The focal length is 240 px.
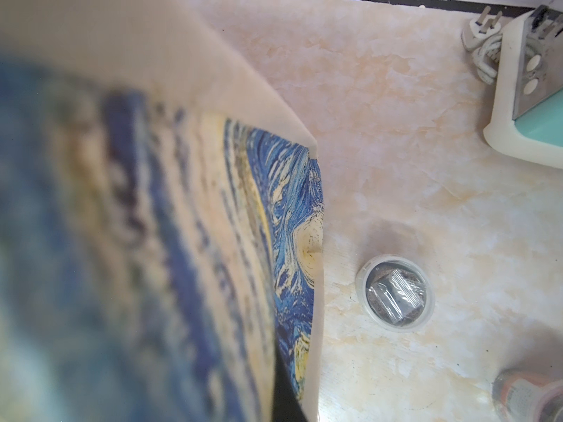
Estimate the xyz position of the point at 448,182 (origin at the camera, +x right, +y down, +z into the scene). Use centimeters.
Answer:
(21.8, -3.6, 33.5)

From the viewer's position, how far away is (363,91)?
0.373 m

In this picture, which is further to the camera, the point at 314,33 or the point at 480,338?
the point at 314,33

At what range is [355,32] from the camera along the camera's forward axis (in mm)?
397

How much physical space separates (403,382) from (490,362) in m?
0.095

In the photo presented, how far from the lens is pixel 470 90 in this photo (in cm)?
35.7

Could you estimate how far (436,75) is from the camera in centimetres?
36.7

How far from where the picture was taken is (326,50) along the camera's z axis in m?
0.395

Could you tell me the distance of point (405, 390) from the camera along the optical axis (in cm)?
29.2

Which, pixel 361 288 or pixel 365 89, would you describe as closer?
pixel 361 288

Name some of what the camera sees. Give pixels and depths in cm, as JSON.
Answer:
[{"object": "jar", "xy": [396, 298], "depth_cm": 25.7}]

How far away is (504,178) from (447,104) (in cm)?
11.7

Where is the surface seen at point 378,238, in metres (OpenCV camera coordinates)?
(0.126, 0.034, 0.328)

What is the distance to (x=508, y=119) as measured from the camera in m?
0.302

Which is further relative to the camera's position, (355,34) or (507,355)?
(355,34)

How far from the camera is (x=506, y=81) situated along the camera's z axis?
31.0 centimetres

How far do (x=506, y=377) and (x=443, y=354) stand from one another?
0.058 m

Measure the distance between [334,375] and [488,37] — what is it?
46.6 centimetres
